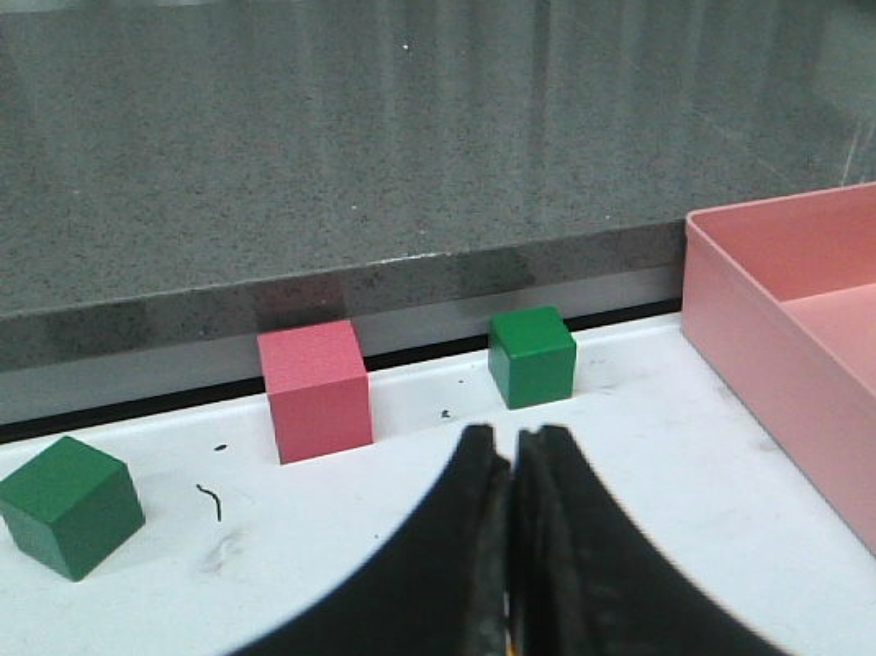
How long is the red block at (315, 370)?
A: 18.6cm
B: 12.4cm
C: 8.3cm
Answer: C: 8.3cm
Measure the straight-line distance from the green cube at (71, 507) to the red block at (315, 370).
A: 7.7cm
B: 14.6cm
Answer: B: 14.6cm
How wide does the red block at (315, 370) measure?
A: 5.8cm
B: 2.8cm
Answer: A: 5.8cm
